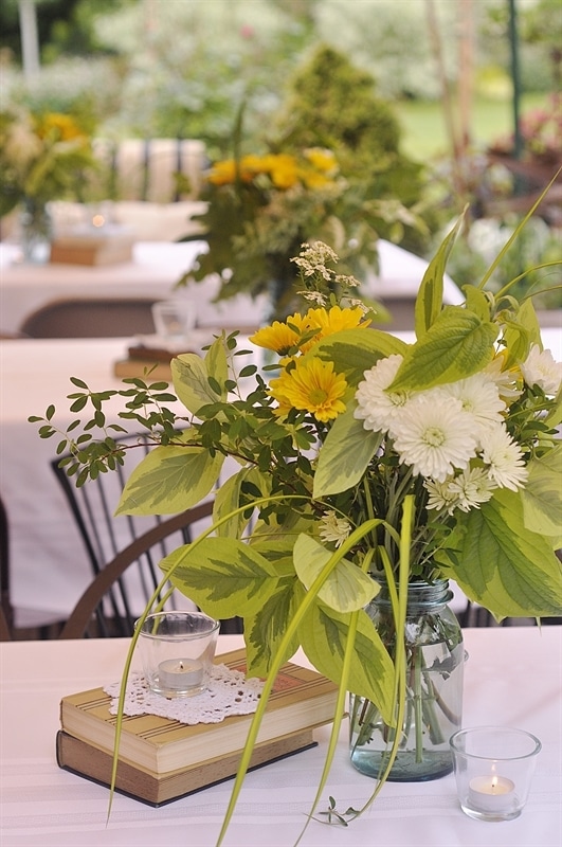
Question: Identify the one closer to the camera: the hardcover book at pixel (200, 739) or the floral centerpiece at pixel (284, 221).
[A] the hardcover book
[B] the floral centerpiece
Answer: [A]

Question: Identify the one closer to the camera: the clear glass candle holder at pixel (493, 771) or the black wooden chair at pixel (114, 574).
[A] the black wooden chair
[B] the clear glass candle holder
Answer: [B]

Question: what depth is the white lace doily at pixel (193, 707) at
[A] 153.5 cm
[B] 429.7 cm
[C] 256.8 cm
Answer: [A]

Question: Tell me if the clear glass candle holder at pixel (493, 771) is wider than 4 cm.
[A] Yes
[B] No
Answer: [A]

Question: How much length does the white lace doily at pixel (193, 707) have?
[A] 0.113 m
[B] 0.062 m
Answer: [A]

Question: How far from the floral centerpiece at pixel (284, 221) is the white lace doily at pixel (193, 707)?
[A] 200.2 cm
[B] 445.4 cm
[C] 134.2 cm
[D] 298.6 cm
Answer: [C]

